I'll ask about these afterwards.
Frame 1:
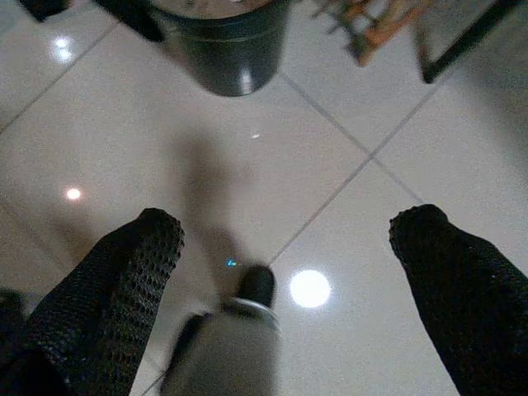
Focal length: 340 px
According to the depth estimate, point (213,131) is 24.6 inches from the camera.
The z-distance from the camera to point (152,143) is 24.4 inches.
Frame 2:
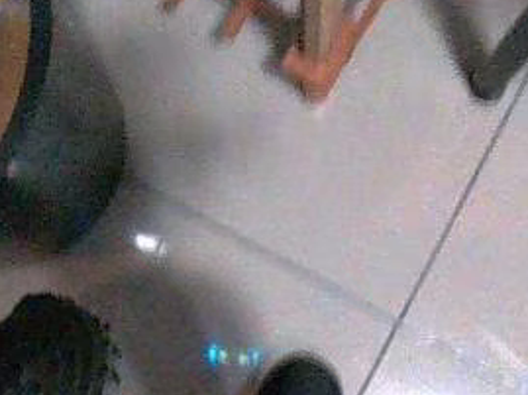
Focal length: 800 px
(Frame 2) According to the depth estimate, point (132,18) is 24.7 inches from the camera.
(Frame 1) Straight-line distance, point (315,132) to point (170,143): 10.8 inches.
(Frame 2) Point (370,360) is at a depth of 24.1 inches.
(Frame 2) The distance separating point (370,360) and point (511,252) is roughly 5.5 inches.
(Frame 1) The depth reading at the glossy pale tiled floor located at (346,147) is 25.0 inches.
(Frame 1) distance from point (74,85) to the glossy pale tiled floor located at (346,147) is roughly 20.9 inches
